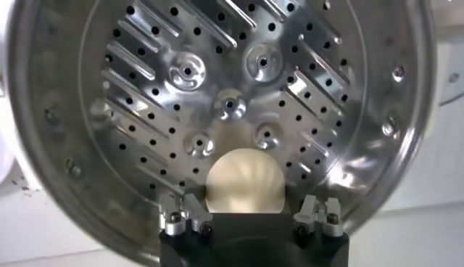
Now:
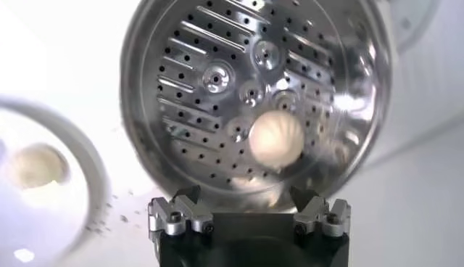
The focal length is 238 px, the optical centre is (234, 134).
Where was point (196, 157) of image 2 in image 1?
[137, 159]
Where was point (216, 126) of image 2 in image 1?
[171, 130]
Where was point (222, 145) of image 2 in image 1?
[173, 155]
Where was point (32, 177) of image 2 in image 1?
out of view
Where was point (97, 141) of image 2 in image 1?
hidden
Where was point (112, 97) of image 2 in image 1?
hidden
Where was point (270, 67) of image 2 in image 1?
[263, 79]
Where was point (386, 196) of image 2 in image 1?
[355, 254]
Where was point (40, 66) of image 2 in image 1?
out of view
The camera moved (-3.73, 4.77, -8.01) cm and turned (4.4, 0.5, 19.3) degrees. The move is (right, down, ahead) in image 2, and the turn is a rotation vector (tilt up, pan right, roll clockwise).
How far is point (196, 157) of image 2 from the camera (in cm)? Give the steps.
Same point in image 1: (137, 159)
Lens distortion: small
Corrected for the turn = (137, 159) rotated by (-4.4, -0.5, -19.3) degrees = (150, 209)
Parallax in y = 209 - 157 = 52 px
Pixels from centre = 209 - 134 = 75 px
Depth = (focal length * move down - pixels from centre * move ahead) / parallax = (238 * 4.77 - 75 * (-8.01)) / 52 = (1135.26 - (-600.75)) / 52 = 1736.01 / 52 = 33.4 cm
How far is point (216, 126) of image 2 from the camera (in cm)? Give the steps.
Same point in image 1: (171, 130)
Lens distortion: small
Corrected for the turn = (171, 130) rotated by (-4.4, -0.5, -19.3) degrees = (174, 170)
Parallax in y = 170 - 126 = 44 px
Pixels from centre = 170 - 134 = 36 px
Depth = (focal length * move down - pixels from centre * move ahead) / parallax = (238 * 4.77 - 36 * (-8.01)) / 44 = (1135.26 - (-288.36)) / 44 = 1423.62 / 44 = 32.4 cm
